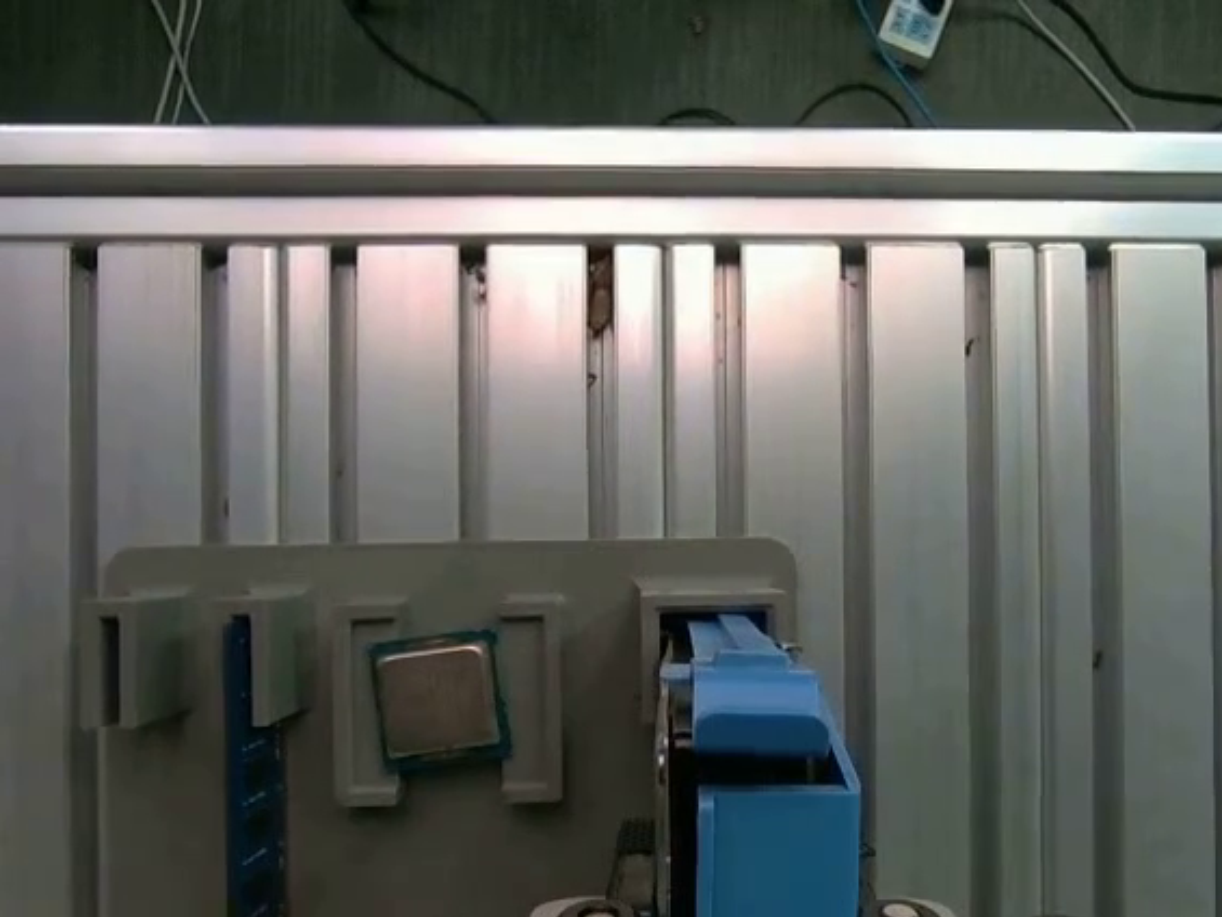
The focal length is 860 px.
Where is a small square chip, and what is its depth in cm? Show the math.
Position in the image: (442, 712)
Endpoints: (431, 635), (448, 760)
Size in pixels = sqrt((448 - 431)^2 + (760 - 635)^2) = 126 px
Physical size ≈ 3.6 cm
Depth = focal length * physical size / size in pixels = 860 * 3.6 / 126 = 24.6 cm
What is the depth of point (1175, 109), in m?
1.16
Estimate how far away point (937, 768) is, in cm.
27.0
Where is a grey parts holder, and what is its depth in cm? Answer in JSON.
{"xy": [472, 838], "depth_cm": 25.7}
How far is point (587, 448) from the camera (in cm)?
26.8
